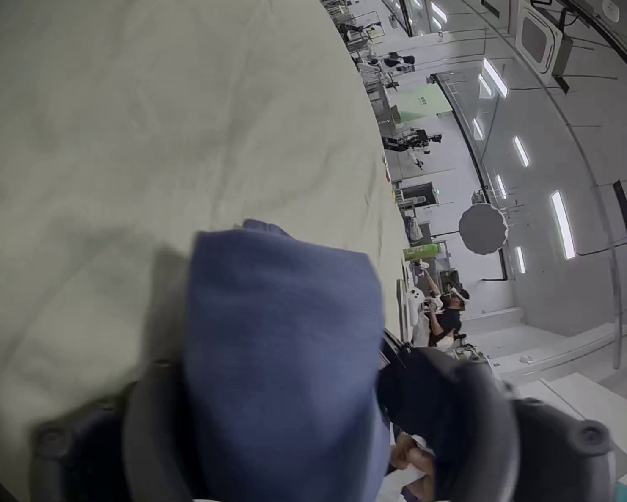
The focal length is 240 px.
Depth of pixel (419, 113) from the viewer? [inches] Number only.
177.2
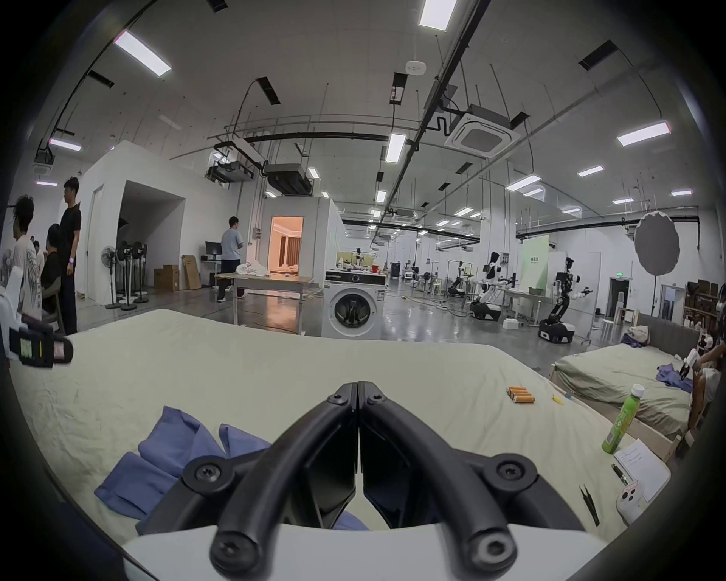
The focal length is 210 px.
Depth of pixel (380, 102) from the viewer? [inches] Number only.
165.4
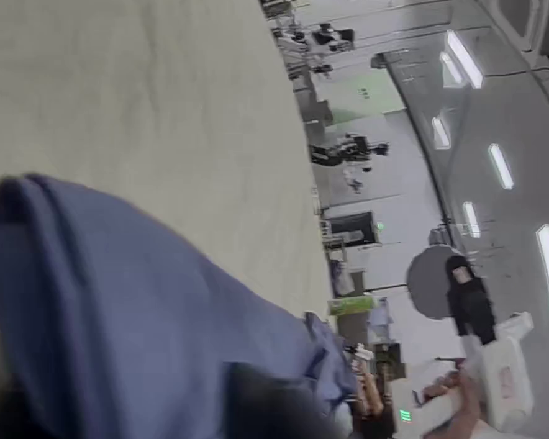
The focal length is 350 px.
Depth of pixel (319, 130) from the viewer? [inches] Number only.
225.9
